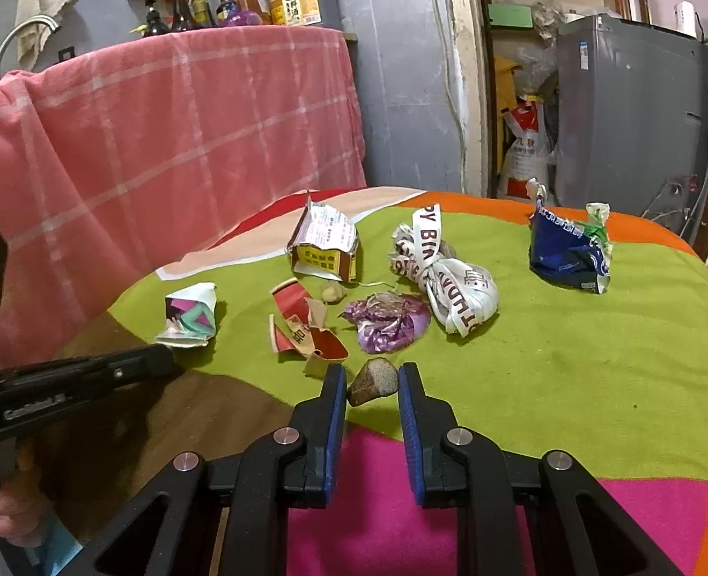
depth from camera for the spot at pixel [327, 74]
Reply in plain English. -> 48.4cm or so.
how far is it the spot at pixel [327, 74] to the spot at pixel [226, 87]
Reply in plain English. -> Somewhere around 23.9cm.
What distance separates the spot at pixel [301, 396] from the camera? Reply in plain English. -> That's 15.7cm.
Given 10cm, is the spot at pixel [290, 486] nearer the camera than that? -> Yes.
I need the depth offset of the spot at pixel [226, 87] relative to the spot at pixel [610, 301], please. Reply in plain English. -> Around 15.2cm deeper.
Check whether the distance from the camera to the spot at pixel [376, 379] exceeds 20cm. -> No.
Depth to the spot at pixel [620, 110], please. Reply in plain English. -> That's 63.0cm.
